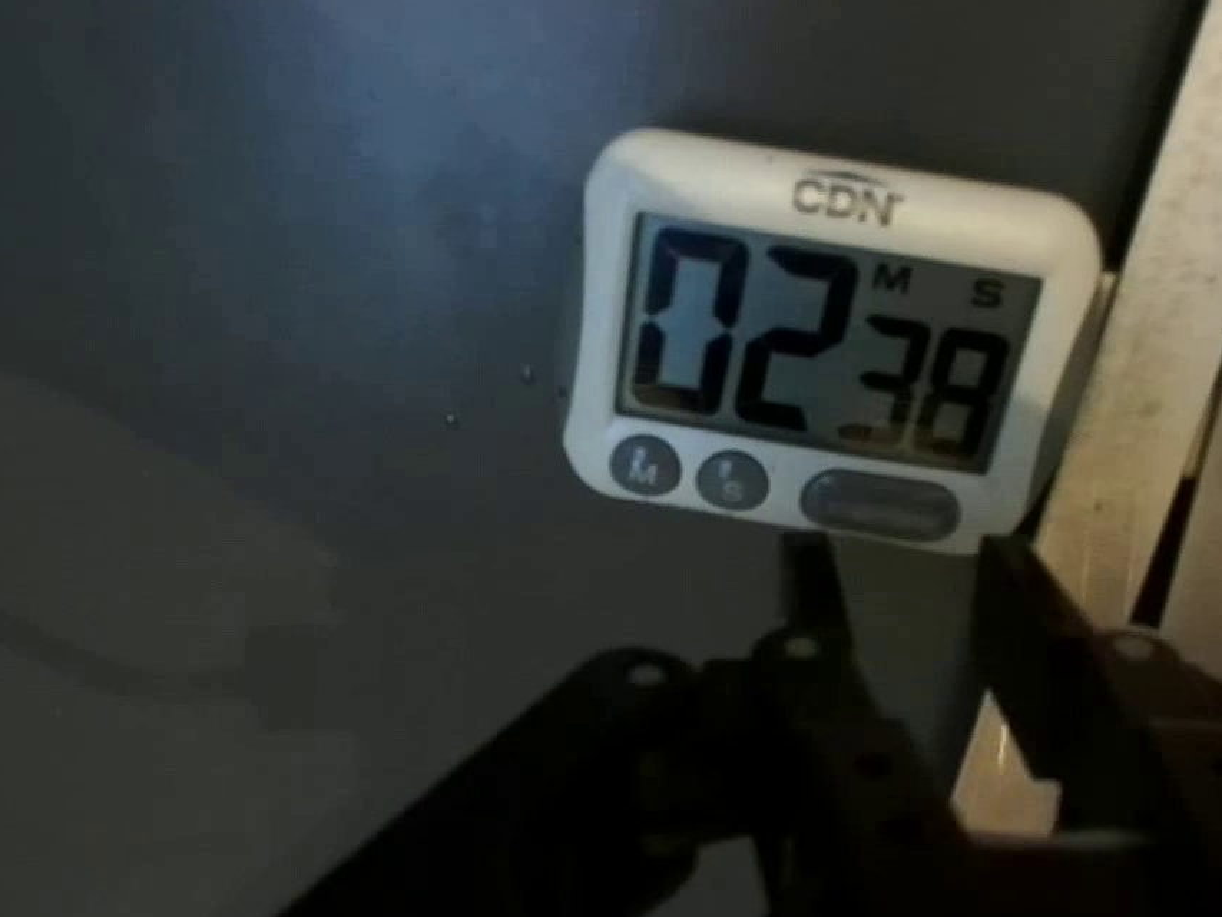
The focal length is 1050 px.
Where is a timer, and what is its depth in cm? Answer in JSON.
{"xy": [834, 300], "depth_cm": 16.4}
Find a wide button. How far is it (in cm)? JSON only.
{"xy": [897, 507], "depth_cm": 17.6}
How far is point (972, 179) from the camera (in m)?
0.160
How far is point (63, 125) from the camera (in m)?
0.190
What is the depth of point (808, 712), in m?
0.109
